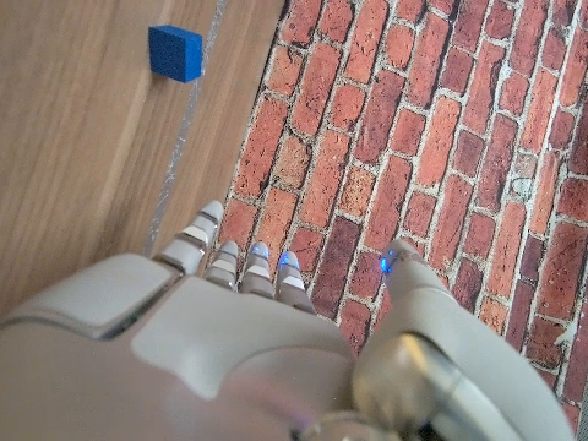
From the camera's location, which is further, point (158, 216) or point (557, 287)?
point (557, 287)

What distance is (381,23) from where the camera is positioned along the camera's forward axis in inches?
23.12

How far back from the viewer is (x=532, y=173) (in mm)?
608

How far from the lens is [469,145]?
59.1 cm

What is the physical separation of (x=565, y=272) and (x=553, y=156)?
23.6 centimetres

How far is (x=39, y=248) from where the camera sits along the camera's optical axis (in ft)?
0.44

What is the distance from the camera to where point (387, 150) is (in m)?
0.57

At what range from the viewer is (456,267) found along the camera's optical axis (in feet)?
1.86

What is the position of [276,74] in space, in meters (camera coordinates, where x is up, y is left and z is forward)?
(0.270, 0.036, 0.554)

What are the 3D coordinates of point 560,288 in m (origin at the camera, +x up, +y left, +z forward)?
(-0.135, -0.565, 0.591)

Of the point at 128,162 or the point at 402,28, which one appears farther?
the point at 402,28

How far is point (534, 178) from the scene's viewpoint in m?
0.61

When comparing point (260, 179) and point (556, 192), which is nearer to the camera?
point (260, 179)

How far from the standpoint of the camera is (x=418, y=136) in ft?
1.89

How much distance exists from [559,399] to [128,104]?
850mm

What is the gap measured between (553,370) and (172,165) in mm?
793

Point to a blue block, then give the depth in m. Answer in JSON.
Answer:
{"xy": [175, 54], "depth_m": 0.183}

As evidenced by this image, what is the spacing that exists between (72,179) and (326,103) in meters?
0.49
